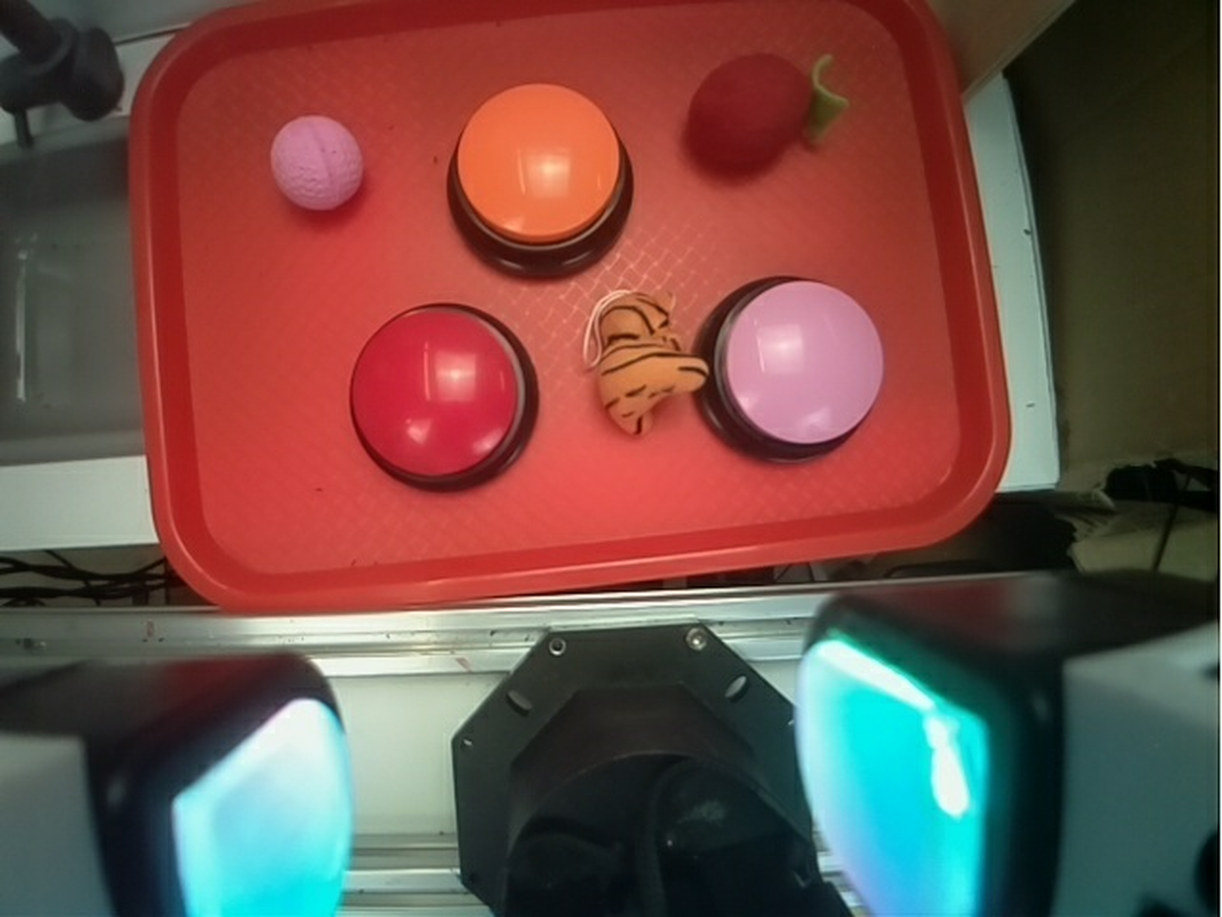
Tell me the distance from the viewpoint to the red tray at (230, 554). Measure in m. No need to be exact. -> 0.31 meters
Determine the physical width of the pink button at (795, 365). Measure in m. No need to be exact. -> 0.07 meters
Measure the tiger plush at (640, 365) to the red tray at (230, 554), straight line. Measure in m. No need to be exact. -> 0.22 meters
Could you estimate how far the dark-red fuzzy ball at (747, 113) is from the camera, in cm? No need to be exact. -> 28 centimeters
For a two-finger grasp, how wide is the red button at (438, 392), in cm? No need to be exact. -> 9 centimeters
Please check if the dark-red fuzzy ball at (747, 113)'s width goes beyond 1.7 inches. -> yep
